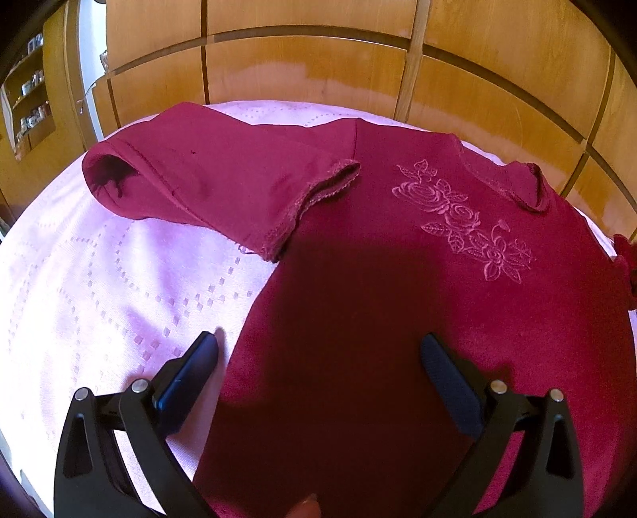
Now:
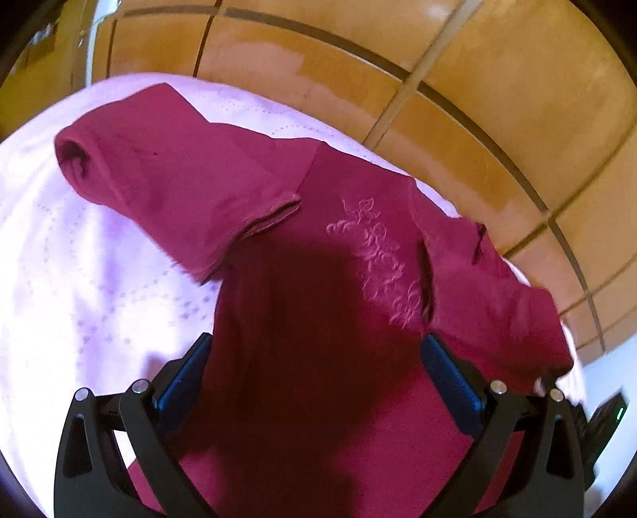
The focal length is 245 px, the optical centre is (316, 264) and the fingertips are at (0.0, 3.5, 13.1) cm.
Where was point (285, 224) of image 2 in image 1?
[349, 192]
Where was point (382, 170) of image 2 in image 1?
[424, 133]
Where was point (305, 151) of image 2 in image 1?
[345, 129]
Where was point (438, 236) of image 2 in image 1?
[498, 183]
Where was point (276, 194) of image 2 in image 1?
[332, 164]
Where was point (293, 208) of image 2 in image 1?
[353, 174]
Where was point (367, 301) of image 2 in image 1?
[456, 252]
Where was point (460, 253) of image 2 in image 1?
[524, 196]
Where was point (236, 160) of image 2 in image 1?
[279, 143]
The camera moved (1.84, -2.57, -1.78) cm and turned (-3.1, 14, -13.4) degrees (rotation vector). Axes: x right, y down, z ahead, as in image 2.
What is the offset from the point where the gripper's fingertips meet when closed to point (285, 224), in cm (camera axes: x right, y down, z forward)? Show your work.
Match in image 1: (349, 192)
Lens distortion: small
Corrected for the turn = (349, 192) rotated by (3.1, -14, 13.4) degrees = (307, 181)
Shift in y = 181 − 224 = -43 px
Pixels from centre = 181 − 264 = -83 px
Depth = (focal length × move down − pixels from centre × move ahead) / shift = (245 × (-2.57) − (-83) × (-1.78)) / (-43) = (-629.65 − 147.74) / (-43) = -777.39 / (-43) = 18.1 cm
Right of the camera = (x − centre x) × depth / focal length = (285 − 316) × 18.1 / 245 = -2.3 cm
Down from the camera = (y − centre y) × depth / focal length = (224 − 264) × 18.1 / 245 = -3.0 cm
From the fingertips = (right, down, depth) − fingertips = (-2.3, -3.0, 18.1) − (0.0, 3.5, 13.1) = (-2.3, -6.5, 5.0) cm
If I closed now, would that point be between the fingertips? no
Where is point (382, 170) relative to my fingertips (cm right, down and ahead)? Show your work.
Match in image 1: (424, 133)
Lens distortion: too large to triangulate
Depth by eye ≈ 27.8 cm
Right of the camera ≈ 8.1 cm
Down from the camera ≈ -11.6 cm
From the fingertips = (right, down, depth) − fingertips = (8.1, -11.6, 27.8) − (0.0, 3.5, 13.1) = (8.1, -15.1, 14.7) cm
If I closed now, would that point be between the fingertips? no
